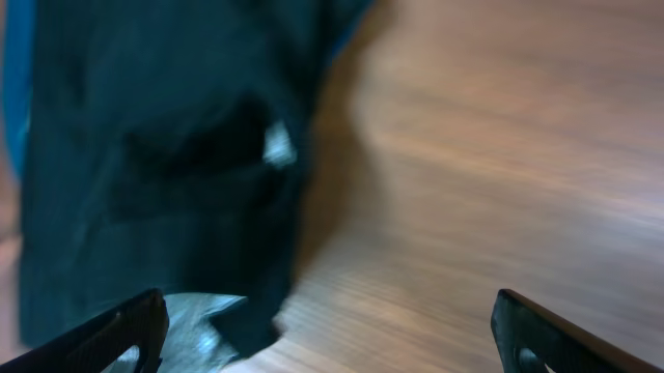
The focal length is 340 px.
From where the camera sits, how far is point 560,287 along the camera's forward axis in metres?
0.282

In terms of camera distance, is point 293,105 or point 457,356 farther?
point 457,356

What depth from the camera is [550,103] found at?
0.276 metres

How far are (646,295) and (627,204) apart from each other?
0.076 meters

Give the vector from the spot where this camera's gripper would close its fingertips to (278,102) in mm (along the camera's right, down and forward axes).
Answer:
(-42, -102, 174)

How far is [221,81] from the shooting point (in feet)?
0.914

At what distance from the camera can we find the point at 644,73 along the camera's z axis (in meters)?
0.265

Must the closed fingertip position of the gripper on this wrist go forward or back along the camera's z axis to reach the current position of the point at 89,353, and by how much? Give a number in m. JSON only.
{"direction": "back", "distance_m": 0.028}

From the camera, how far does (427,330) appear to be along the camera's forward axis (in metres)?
0.301

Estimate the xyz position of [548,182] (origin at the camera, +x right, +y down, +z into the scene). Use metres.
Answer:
(0.180, -0.004, 0.280)

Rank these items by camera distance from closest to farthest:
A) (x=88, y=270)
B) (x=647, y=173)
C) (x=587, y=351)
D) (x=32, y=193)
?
1. (x=587, y=351)
2. (x=647, y=173)
3. (x=88, y=270)
4. (x=32, y=193)

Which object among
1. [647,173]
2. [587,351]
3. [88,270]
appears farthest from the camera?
[88,270]

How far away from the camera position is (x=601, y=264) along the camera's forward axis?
276mm

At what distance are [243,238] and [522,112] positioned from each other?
25.7 cm

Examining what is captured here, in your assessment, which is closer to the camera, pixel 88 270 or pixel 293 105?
pixel 293 105

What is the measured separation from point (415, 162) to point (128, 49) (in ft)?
0.901

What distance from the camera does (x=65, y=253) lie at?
316 mm

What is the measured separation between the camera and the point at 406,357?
30.5 cm

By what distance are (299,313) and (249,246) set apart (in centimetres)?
8.6

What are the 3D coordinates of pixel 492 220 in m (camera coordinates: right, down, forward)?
(0.137, 0.028, 0.288)

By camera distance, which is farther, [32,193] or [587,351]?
[32,193]

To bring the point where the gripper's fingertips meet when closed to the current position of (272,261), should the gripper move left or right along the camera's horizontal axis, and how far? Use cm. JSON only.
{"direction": "left", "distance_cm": 5.3}

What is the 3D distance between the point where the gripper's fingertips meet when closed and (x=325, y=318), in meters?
0.237

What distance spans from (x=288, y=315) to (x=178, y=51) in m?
0.257

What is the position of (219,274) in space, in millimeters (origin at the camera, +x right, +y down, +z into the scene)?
(-94, 72, 279)

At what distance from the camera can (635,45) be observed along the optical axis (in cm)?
26.5

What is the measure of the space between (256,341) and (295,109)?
8.50 inches
